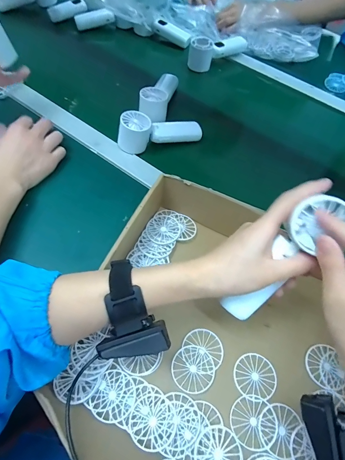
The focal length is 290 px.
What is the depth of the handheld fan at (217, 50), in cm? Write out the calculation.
Opposite edges: (188, 50), (246, 49)
Actual size ≈ 14.1 cm
Size in the image = √((246 - 188)² + (50 - 49)²) = 58 px
Depth = focal length · actual size / size in the image = 290 · 14.1 / 58 = 70.5 cm
